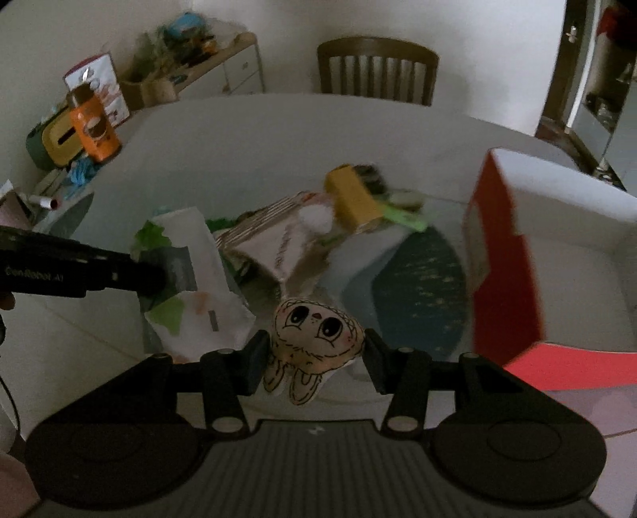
- range to the red box: 20.7 cm
- pixel of the wooden chair: (376,72)
- pixel of the little bunny plush: (317,331)
- table position in the image: (279,132)
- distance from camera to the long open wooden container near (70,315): Long open wooden container not visible
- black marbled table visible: No
